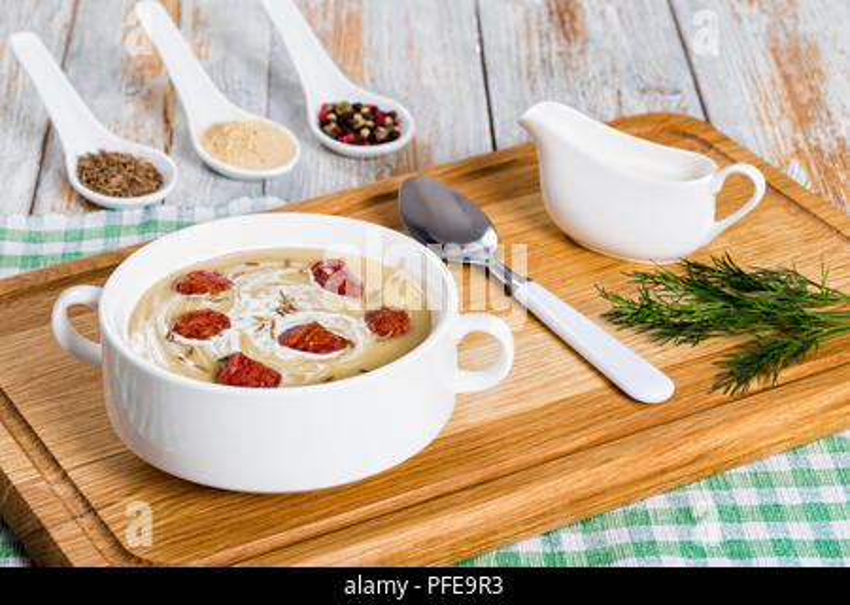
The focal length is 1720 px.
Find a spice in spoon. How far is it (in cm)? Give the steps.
Location: (250, 144)
Edges: (201, 138), (295, 150)
Size in pixels = √((295 - 201)² + (150 - 138)²) = 95 px
Actual size ≈ 4.4 cm
Depth = focal length × actual size / size in pixels = 1720 × 4.4 / 95 = 79.7 cm
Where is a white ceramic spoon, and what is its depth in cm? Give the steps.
Location: (84, 125)
Edges: (10, 38), (152, 203)
Size in pixels = √((152 - 10)² + (203 - 38)²) = 218 px
Actual size ≈ 10.0 cm
Depth = focal length × actual size / size in pixels = 1720 × 10.0 / 218 = 78.9 cm
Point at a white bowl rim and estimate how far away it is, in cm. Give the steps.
Location: (276, 390)
Edges: (99, 322), (454, 307)
Size in pixels = √((454 - 99)² + (322 - 307)²) = 355 px
Actual size ≈ 11.0 cm
Depth = focal length × actual size / size in pixels = 1720 × 11.0 / 355 = 53.3 cm
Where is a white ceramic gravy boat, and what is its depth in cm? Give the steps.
Location: (628, 188)
Edges: (520, 123), (730, 225)
Size in pixels = √((730 - 520)² + (225 - 123)²) = 233 px
Actual size ≈ 8.8 cm
Depth = focal length × actual size / size in pixels = 1720 × 8.8 / 233 = 65.0 cm
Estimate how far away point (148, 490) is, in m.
0.543
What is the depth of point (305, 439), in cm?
52.2
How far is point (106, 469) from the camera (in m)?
0.550
